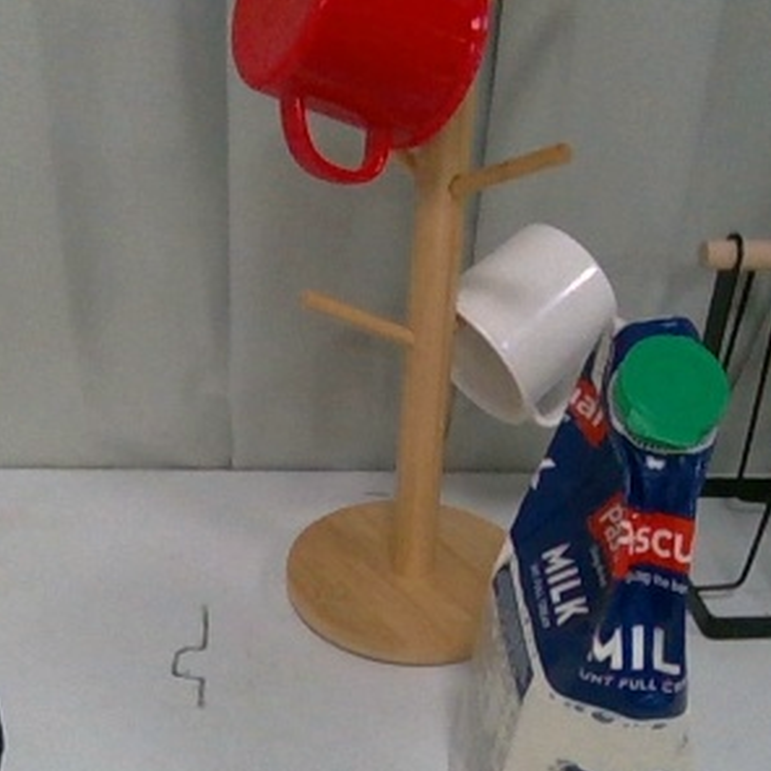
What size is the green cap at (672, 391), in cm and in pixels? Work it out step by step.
Real size ~ 2.9 cm
Opposite edges: (616, 372), (722, 408)
Size in the image = sqrt((722 - 616)**2 + (408 - 372)**2) = 112 px
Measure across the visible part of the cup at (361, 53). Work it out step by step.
Real size ~ 8.9 cm
Opposite edges: (235, 9), (466, 90)
Size in the image = sqrt((466 - 235)**2 + (90 - 9)**2) = 245 px
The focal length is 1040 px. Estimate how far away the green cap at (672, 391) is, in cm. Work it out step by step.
Distance = focal length * real size / size in the image = 1040 * 2.9 / 112 = 26.9 cm
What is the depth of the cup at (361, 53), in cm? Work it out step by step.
Distance = focal length * real size / size in the image = 1040 * 8.9 / 245 = 37.8 cm
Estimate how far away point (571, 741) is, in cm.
31.9
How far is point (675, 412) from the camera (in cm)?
27.9
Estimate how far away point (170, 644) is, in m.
0.501
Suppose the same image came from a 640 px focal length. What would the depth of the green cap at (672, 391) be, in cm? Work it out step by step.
Distance = focal length * real size / size in the image = 640 * 2.9 / 112 = 16.6 cm
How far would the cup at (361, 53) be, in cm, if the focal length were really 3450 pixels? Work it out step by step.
Distance = focal length * real size / size in the image = 3450 * 8.9 / 245 = 125.3 cm
